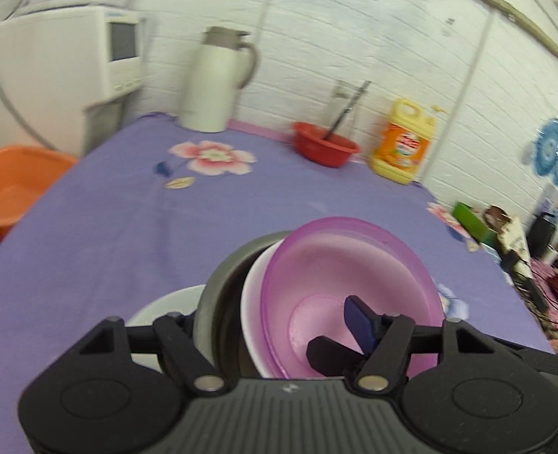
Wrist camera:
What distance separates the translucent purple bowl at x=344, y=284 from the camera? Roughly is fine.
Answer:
About 17 centimeters.
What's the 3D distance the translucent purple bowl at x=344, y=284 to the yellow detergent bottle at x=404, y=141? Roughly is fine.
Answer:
About 65 centimeters.
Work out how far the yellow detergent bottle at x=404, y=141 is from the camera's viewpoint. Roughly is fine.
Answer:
About 69 centimeters.
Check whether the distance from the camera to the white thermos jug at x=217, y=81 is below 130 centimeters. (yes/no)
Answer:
Yes.
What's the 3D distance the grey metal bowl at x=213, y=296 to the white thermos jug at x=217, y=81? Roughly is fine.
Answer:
About 57 centimeters.
